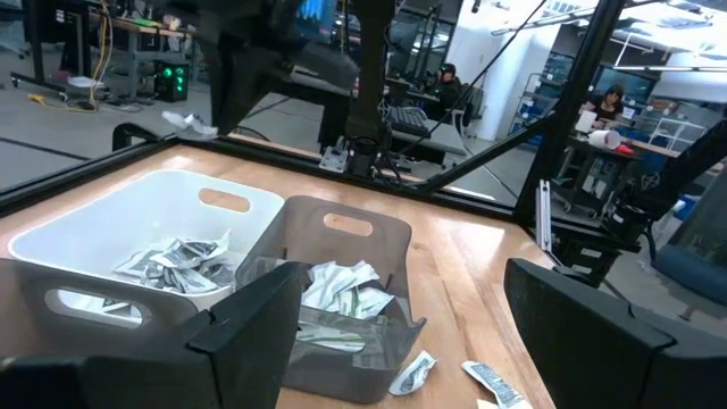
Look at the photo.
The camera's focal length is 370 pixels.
> The small white packet near (410, 380): how do the jaws need to move on all three axes to get there, in inches? Reply in plain English.
Relative to the gripper's fingertips, the small white packet near (410, 380) is positioned 1.0 in right, 7.3 in down and 5.7 in forward.
> Left or right of the claw is the white bin near (155, 210)? Reply in plain English.
To grasp the white bin near (155, 210), the jaws have to slide left.
> What is the distance between the camera and the white bin near (155, 210), in inches? Reply in plain English.
The white bin near (155, 210) sits 15.1 in from the camera.
